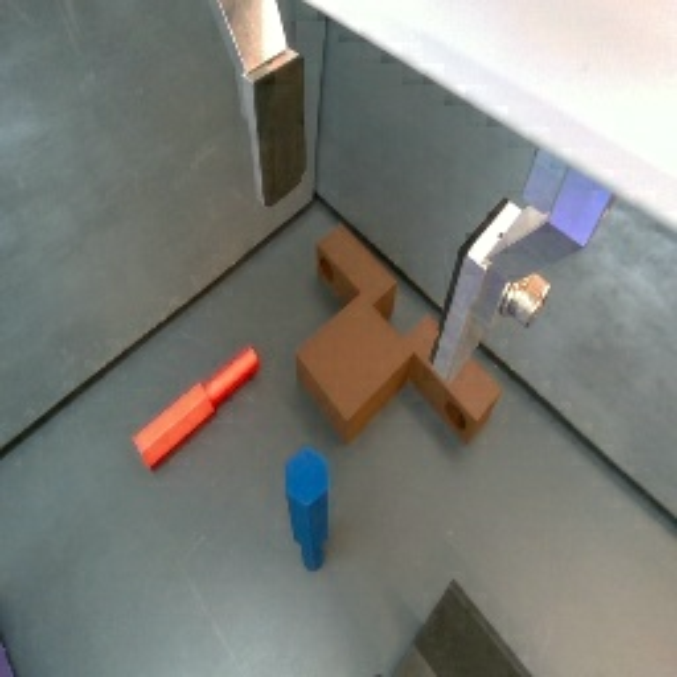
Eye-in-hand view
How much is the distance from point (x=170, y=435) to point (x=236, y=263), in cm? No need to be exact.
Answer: 15 centimetres
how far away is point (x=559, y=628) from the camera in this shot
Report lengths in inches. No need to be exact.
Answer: 10 inches
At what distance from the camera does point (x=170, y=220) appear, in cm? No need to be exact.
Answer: 36 centimetres
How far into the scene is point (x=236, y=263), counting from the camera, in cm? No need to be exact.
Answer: 41 centimetres
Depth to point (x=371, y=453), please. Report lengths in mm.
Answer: 314 millimetres
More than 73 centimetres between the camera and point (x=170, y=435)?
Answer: no
